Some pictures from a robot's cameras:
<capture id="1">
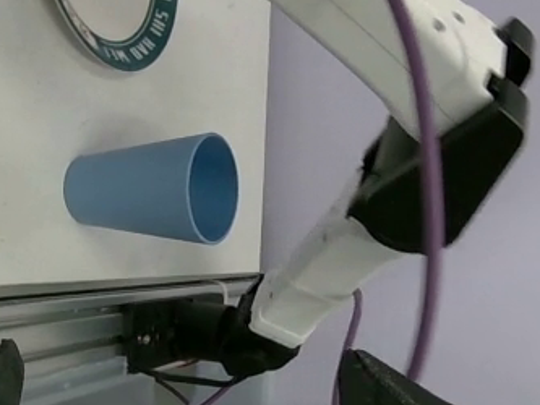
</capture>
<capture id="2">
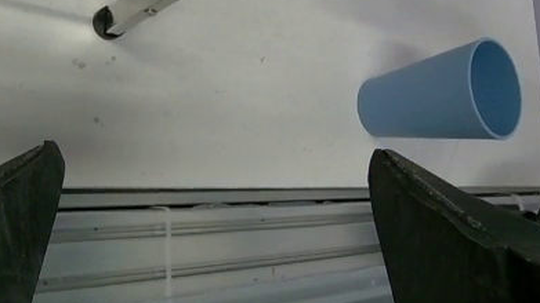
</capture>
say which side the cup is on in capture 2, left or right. right
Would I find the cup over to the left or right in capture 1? left
